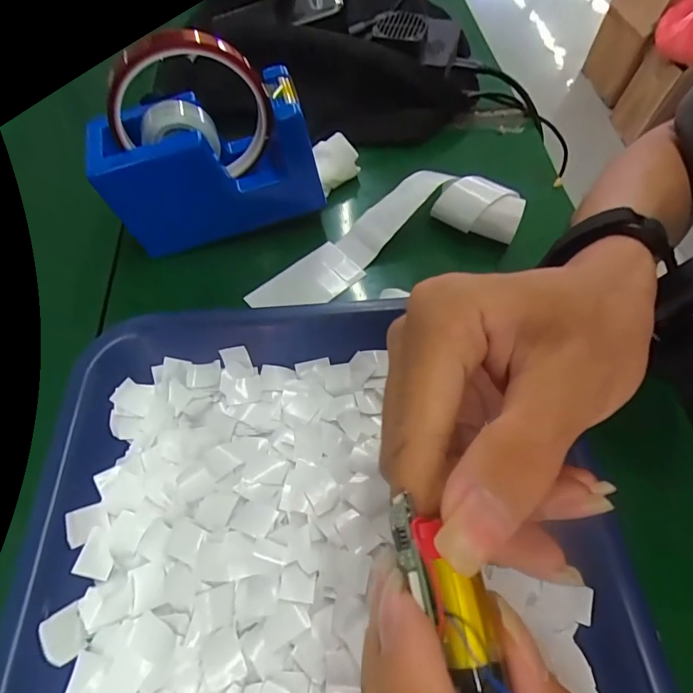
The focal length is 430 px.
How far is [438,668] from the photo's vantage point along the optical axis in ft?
0.261

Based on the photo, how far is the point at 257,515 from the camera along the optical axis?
0.651 feet

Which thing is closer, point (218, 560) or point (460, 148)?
point (218, 560)

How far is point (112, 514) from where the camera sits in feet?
0.668

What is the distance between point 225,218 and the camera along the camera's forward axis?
29.0cm

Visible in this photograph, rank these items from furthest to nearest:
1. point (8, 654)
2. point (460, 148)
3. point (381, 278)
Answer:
1. point (460, 148)
2. point (381, 278)
3. point (8, 654)

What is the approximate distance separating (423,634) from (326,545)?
0.115 metres

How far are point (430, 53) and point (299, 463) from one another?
340mm

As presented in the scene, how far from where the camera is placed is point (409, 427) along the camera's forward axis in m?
0.116

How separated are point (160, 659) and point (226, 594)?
0.033 metres

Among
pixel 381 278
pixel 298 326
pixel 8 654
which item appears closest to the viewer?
pixel 8 654

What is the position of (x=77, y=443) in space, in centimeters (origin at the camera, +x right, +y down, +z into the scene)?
(-13.1, 4.7, 20.8)

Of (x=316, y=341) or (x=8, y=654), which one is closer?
(x=8, y=654)

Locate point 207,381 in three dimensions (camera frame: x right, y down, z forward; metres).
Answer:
(-0.078, 0.020, 0.239)

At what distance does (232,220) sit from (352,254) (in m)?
0.086

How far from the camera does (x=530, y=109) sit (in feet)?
1.257

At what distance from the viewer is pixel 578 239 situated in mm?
192

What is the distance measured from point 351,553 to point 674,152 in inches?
12.03

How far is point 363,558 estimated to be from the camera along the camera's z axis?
190 mm

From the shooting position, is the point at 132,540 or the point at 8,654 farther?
the point at 132,540

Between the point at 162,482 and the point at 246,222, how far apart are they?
0.178 m

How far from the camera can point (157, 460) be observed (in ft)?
0.709

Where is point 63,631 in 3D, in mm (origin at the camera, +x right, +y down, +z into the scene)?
(-114, 115, 172)
